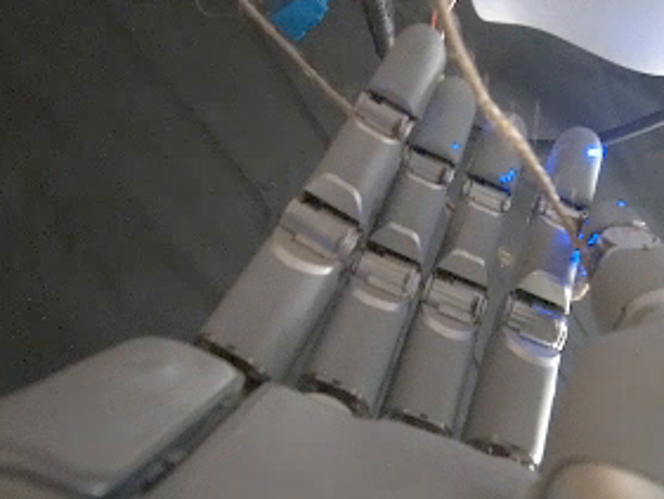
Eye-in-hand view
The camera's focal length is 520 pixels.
is pixel (27, 102) further away than 20 cm from cam
(Y/N)
Y
Please tell me the depth of pixel (131, 202) as seen from the camera. In cm, please. Leave out the unit.
51.9
How much is the distance from pixel (131, 202) to pixel (83, 27) (cm)? Leave out the unit.
13.3
From pixel (27, 102), how far is pixel (180, 112) (cm)? Leave out the unit.
11.1
Depth reading at pixel (83, 27) (cm)? Leave out the unit.
50.6
Pixel (180, 112): more than 100 cm from the lens or not? (Y/N)
N
